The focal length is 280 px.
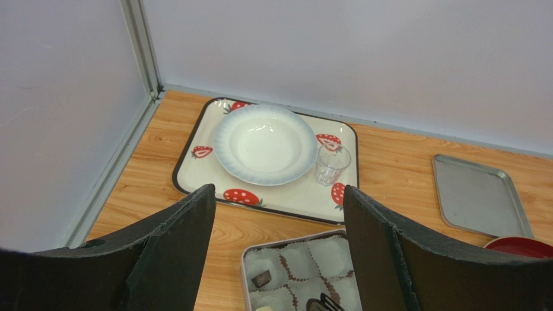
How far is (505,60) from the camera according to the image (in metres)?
0.56

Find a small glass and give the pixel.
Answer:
(332, 163)

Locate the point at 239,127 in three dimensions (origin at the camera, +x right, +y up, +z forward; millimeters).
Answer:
(-87, 65, 592)

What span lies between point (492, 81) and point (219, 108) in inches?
23.68

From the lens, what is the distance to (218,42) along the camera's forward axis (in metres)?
0.61

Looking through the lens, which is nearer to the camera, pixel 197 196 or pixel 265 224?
pixel 197 196

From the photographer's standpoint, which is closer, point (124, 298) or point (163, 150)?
point (124, 298)

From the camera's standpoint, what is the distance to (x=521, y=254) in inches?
20.87

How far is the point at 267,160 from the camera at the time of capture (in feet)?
1.85

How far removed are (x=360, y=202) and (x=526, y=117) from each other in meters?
0.78

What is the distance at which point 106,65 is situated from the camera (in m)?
0.52

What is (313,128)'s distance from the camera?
65.4cm

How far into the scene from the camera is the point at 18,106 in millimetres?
353

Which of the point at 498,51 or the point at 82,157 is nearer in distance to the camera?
the point at 82,157

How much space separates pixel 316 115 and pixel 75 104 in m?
0.49

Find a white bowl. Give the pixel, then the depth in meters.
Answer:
[265,144], 0.589 meters

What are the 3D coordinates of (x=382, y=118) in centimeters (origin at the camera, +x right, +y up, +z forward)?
(25.8, 10.2, 71.0)

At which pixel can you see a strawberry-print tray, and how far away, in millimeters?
[195, 175], 533 millimeters

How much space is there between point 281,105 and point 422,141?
36.4cm

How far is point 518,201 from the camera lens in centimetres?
60.9
